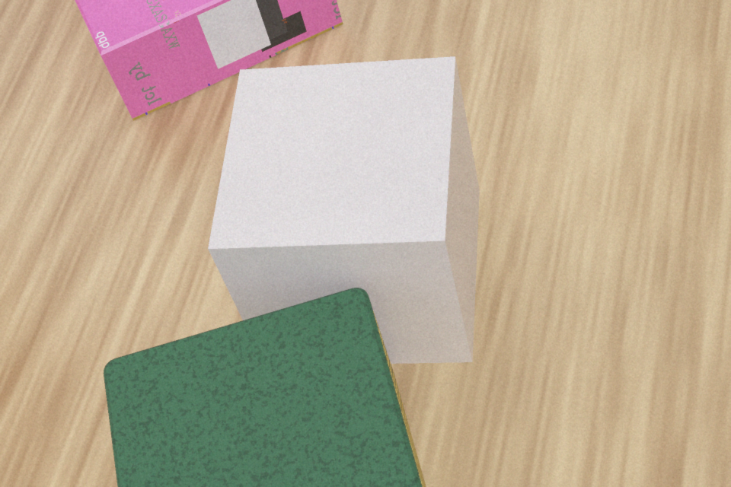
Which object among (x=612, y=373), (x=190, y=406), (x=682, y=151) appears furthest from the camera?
(x=682, y=151)

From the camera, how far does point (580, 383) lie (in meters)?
0.313

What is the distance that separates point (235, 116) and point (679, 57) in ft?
0.431

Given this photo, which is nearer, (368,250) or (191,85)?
(368,250)

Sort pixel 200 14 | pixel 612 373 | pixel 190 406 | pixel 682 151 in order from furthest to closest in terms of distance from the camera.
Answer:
1. pixel 200 14
2. pixel 682 151
3. pixel 612 373
4. pixel 190 406

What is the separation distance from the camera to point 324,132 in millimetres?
303

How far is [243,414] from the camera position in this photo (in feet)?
0.916

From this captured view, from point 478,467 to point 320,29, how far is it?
15.0 cm

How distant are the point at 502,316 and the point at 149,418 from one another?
0.094 meters

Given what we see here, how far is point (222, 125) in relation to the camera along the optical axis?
14.99 inches

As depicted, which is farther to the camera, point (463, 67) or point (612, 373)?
point (463, 67)

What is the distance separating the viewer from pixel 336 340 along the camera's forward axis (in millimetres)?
286

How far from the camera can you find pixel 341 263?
0.290 metres

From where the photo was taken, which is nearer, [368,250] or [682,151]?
[368,250]

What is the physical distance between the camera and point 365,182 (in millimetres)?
292

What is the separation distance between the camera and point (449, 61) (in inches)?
12.14

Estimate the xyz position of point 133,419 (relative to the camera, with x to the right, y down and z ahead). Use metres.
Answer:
(-0.050, 0.038, 0.283)

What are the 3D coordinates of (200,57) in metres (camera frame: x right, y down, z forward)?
(-0.048, -0.054, 0.380)

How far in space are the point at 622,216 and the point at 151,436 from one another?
13.5 centimetres

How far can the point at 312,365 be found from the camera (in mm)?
283

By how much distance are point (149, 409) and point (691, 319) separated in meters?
0.131

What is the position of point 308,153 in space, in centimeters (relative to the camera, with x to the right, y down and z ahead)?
(-1.3, -2.1, 30.0)

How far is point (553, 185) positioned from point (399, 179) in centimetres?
7.1
